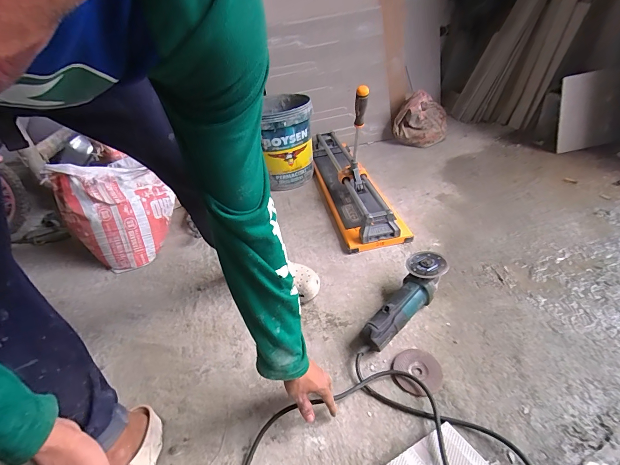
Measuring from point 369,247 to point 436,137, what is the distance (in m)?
0.823

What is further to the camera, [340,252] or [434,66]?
[434,66]

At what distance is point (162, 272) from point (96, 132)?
626 mm

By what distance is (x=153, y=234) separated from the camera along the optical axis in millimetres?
1085

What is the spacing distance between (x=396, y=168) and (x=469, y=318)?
79.4 cm

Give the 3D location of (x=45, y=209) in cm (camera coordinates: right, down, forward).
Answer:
(-106.3, -9.3, 130.3)

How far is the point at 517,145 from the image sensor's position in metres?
1.423

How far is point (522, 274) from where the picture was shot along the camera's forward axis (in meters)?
0.874

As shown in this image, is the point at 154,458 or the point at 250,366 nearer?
the point at 154,458

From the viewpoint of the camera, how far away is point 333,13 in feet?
4.812

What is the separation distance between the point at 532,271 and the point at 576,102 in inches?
28.47

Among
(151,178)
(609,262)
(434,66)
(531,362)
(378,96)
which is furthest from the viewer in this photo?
(434,66)

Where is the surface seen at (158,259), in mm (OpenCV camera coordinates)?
(-510, 91, 1095)

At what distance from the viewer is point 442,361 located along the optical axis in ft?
2.263

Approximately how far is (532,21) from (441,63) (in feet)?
1.717

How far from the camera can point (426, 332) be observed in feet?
2.479

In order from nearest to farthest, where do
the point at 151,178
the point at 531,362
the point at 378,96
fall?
the point at 531,362 → the point at 151,178 → the point at 378,96

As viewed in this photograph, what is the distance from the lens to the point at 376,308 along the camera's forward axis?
0.819 m

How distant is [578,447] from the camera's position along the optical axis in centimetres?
54.3

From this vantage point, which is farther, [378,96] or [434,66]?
[434,66]

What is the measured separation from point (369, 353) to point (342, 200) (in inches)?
24.70

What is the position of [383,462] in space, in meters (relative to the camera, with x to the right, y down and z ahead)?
(0.125, 0.395, 0.557)

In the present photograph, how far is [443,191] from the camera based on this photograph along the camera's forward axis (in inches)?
47.92
